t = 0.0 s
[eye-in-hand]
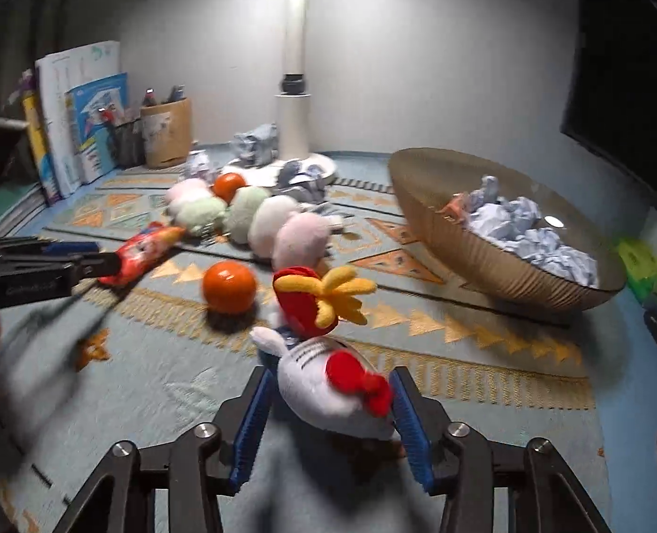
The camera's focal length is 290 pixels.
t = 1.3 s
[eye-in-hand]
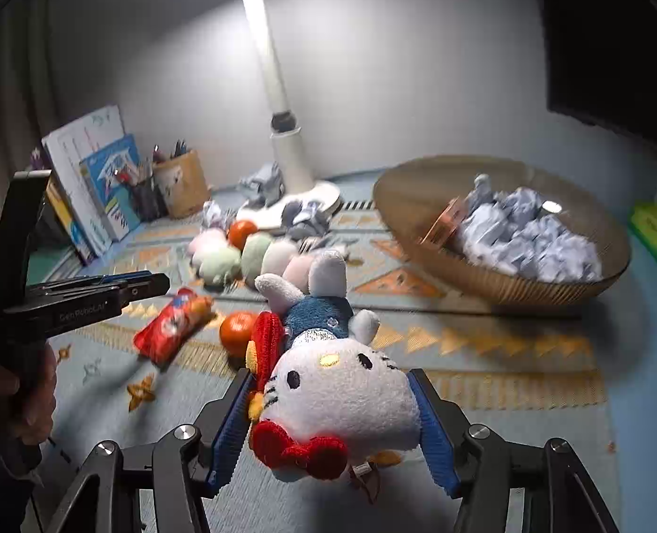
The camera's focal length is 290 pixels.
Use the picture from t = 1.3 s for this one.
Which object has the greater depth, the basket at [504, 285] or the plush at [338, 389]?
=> the basket
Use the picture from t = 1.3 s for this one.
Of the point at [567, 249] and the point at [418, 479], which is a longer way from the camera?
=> the point at [567, 249]
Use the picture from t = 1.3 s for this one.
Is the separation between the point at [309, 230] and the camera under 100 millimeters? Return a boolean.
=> false
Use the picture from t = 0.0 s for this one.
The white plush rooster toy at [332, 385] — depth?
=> about 97 millimeters
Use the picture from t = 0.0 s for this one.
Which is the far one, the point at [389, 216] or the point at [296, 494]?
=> the point at [389, 216]
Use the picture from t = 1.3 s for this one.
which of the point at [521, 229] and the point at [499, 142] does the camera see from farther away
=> the point at [499, 142]
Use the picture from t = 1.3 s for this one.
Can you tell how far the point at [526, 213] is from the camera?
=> about 266 millimeters
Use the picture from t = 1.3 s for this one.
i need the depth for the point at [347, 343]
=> about 104 millimeters
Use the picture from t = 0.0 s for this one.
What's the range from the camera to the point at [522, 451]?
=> about 59 millimeters
